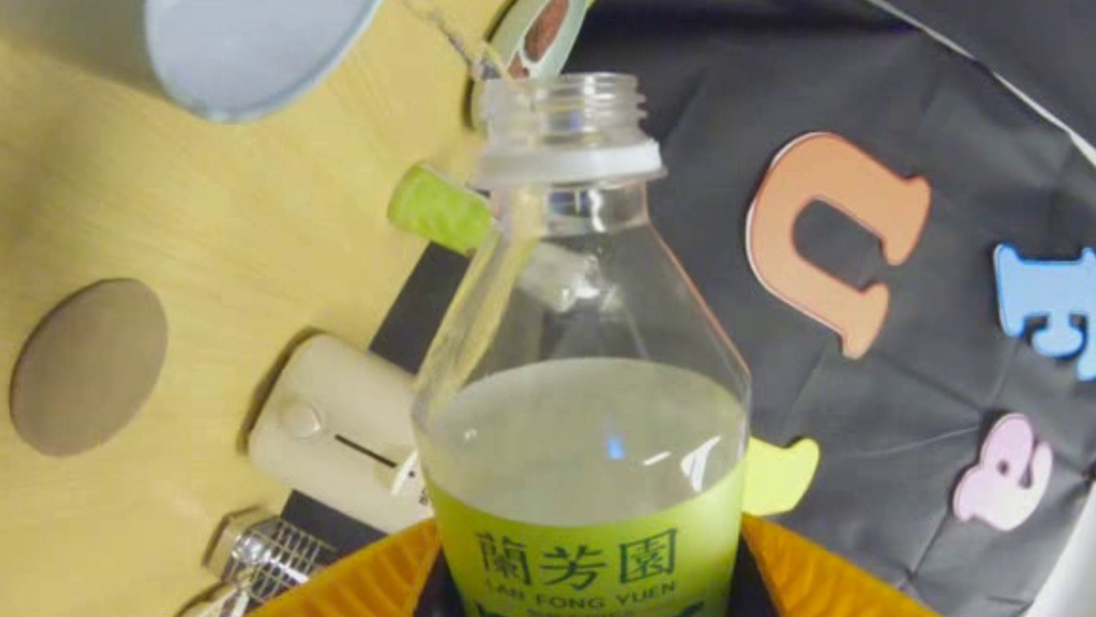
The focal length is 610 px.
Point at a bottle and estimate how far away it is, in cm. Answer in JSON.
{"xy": [580, 379], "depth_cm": 9.9}
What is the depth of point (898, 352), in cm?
83.2
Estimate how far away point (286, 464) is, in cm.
42.0
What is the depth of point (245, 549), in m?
0.439
